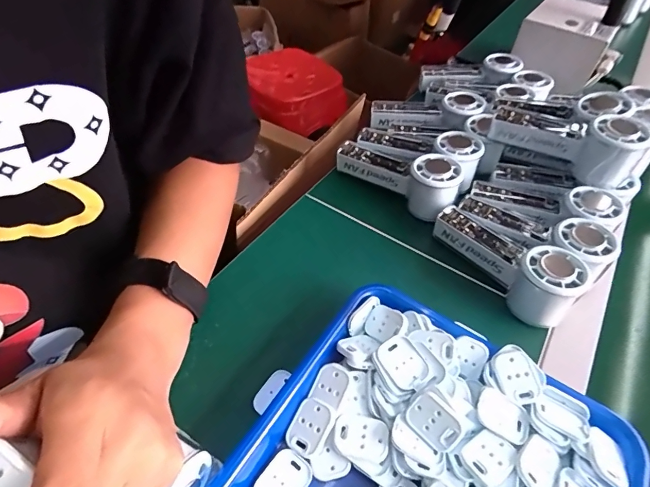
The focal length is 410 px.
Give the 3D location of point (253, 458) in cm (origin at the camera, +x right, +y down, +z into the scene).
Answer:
(-5.3, 15.9, 30.4)

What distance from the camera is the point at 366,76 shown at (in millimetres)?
2018

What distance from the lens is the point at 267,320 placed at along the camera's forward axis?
1.293ft

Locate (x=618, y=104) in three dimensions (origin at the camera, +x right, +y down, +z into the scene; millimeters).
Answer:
(322, -152, 452)

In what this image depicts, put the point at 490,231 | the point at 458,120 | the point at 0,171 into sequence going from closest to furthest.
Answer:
the point at 0,171 < the point at 490,231 < the point at 458,120

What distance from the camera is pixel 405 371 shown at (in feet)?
1.054

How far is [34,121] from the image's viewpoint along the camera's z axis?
210mm

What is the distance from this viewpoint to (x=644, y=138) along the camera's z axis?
41.2cm

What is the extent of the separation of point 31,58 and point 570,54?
721 millimetres

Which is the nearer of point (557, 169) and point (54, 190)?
point (54, 190)

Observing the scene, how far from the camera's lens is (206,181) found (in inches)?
13.74

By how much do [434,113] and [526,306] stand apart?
0.301 meters

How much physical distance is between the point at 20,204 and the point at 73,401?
0.131 m

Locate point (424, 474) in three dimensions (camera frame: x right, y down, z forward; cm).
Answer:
(6.9, 16.0, 28.5)

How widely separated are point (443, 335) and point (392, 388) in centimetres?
6.2

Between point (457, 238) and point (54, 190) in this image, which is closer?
point (54, 190)

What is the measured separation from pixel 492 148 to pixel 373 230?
0.594 ft

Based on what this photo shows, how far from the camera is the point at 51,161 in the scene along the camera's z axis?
234 mm

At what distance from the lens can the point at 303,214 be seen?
1.614 feet

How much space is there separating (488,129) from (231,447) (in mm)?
438

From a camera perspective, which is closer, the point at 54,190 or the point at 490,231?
the point at 54,190

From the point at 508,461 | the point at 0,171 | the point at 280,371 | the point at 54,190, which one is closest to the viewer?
the point at 0,171

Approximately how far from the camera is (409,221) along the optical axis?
48.7 centimetres
